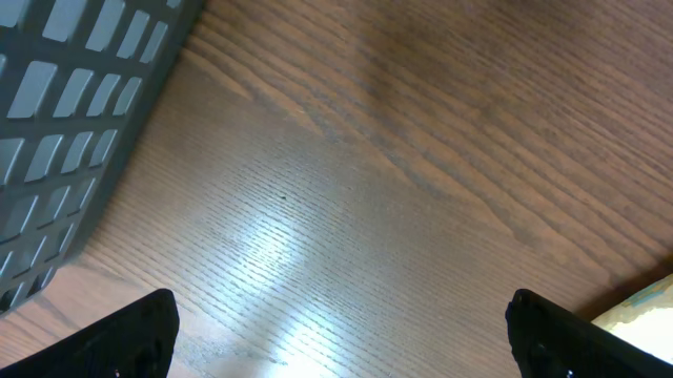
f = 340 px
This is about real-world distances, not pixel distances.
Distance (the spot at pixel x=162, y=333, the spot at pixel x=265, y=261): 18.6 centimeters
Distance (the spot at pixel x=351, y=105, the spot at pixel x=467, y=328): 19.6 centimeters
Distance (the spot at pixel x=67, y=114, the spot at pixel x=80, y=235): 13.7 centimeters
